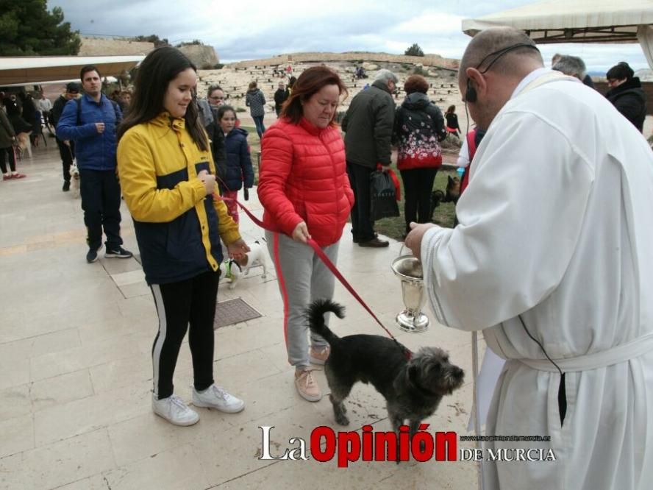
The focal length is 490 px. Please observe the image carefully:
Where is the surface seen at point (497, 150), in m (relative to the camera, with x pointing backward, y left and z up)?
(-1.31, -0.46, 0.25)

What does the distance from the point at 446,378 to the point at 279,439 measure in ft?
3.96

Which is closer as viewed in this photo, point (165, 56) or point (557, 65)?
point (165, 56)

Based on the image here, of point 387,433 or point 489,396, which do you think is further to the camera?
point 387,433

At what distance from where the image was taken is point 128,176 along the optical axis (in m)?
2.42

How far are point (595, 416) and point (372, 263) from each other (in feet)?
14.7

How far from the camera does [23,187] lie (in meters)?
11.0

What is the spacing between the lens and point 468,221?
1334mm

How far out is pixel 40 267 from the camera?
599cm

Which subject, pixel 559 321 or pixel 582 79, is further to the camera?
pixel 582 79

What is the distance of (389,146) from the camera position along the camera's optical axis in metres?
5.86

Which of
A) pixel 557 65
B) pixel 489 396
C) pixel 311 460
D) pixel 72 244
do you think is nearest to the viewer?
pixel 489 396

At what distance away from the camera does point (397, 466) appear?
272cm

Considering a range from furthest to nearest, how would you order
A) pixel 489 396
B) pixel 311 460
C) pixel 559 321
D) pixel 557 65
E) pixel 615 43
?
pixel 615 43 → pixel 557 65 → pixel 311 460 → pixel 489 396 → pixel 559 321

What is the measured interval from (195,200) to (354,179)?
3943 millimetres

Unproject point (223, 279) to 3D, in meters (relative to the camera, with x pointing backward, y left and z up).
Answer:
(-5.37, 1.13, -0.38)

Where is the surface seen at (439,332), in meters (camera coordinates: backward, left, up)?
(-4.15, -0.95, -0.74)

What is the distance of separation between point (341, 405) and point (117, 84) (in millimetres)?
27157

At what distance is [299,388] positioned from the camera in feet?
10.9

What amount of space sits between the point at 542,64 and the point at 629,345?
88cm

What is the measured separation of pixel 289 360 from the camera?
3462 mm

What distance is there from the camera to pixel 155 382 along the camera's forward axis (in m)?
3.01

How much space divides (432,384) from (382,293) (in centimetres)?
270
